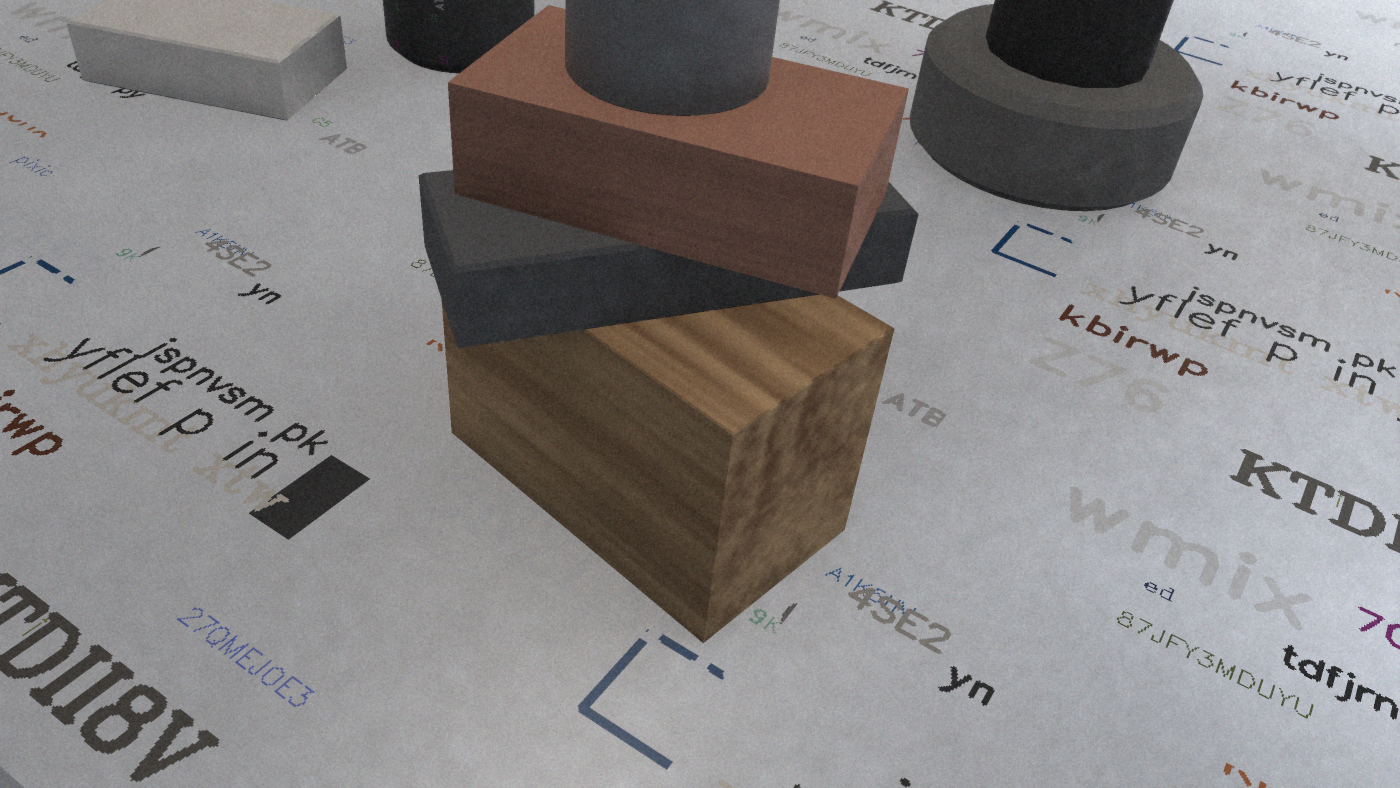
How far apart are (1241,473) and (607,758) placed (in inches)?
6.68

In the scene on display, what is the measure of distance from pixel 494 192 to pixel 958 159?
208mm

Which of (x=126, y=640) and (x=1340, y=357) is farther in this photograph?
(x=1340, y=357)

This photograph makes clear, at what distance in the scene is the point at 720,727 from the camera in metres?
0.21

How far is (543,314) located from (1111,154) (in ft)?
0.73

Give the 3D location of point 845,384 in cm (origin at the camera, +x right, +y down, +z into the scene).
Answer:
(2.7, -0.2, 20.7)

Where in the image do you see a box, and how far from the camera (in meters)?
[212, 51], 0.352 meters

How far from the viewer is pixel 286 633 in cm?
21.4

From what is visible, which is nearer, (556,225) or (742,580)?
(556,225)

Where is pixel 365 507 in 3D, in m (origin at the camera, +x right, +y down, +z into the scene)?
(-0.071, 0.024, 0.240)

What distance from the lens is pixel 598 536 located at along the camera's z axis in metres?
0.23

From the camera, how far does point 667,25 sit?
0.573ft

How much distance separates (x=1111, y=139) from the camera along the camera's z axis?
342 millimetres

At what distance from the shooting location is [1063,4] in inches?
13.27

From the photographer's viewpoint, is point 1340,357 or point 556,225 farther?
point 1340,357

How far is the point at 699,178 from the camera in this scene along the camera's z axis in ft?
0.59

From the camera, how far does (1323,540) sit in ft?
0.84

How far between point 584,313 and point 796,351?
38mm
